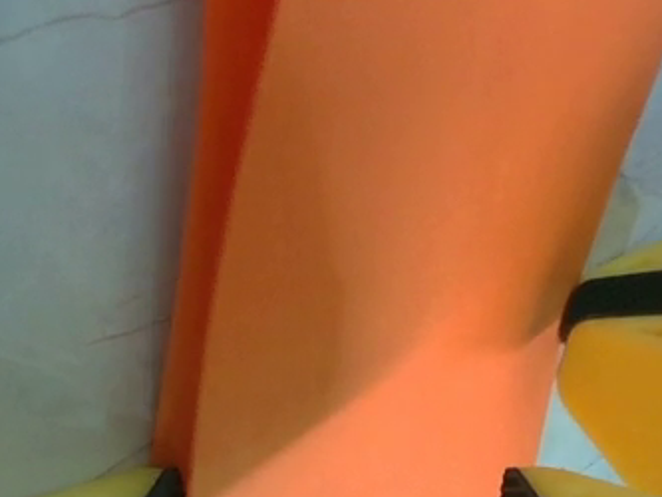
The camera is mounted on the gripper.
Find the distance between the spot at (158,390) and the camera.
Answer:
That's 0.088 m.
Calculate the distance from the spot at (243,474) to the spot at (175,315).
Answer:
approx 0.023 m
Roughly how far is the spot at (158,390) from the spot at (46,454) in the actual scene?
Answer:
Best guess: 0.013 m.
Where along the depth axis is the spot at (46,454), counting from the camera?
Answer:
Maybe 0.081 m.
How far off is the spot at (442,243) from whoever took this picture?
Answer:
Its depth is about 0.108 m.
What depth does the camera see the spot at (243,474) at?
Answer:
Close to 0.094 m.
